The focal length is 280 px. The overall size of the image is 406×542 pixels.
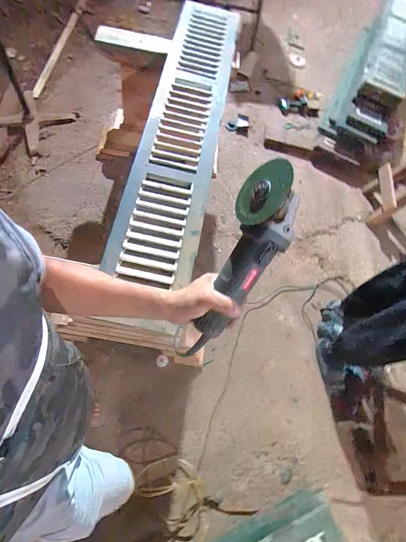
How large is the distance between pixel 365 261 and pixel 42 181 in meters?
2.004

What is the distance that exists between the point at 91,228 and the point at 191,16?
1108 millimetres

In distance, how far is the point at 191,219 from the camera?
91.5cm

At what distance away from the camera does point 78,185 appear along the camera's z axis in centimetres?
155.8

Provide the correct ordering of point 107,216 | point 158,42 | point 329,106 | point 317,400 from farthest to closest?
point 329,106 → point 107,216 → point 317,400 → point 158,42

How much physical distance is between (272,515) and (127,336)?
0.908 metres

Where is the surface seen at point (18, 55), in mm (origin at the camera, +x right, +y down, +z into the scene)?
(-1144, -1328, 1603)

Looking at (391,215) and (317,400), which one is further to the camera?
(391,215)

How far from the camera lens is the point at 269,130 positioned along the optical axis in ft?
6.569

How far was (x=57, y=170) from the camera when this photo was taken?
60.31 inches

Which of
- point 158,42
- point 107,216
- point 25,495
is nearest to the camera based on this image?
point 25,495

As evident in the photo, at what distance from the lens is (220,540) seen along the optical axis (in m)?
1.085

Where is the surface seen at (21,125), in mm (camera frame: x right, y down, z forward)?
(-1123, -895, 1596)

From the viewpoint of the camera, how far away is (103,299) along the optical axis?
429 mm

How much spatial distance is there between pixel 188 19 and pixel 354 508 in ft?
7.563

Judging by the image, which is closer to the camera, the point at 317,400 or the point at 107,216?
the point at 317,400

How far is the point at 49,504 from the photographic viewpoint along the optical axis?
49.7cm

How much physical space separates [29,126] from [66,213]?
0.633 metres

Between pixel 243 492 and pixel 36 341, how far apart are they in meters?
1.372

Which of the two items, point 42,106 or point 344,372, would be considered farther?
point 42,106

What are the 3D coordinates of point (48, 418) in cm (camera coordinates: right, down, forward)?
(-15.1, 14.3, 25.6)

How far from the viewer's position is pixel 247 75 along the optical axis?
7.391 ft

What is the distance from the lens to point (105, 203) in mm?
1586
